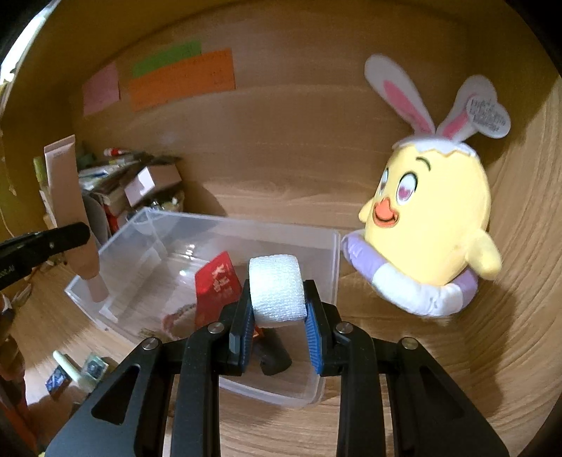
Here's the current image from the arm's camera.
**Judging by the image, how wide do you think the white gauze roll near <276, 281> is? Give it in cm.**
2.5 centimeters

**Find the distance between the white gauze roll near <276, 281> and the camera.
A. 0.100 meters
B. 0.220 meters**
A

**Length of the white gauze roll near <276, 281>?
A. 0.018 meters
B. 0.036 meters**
B

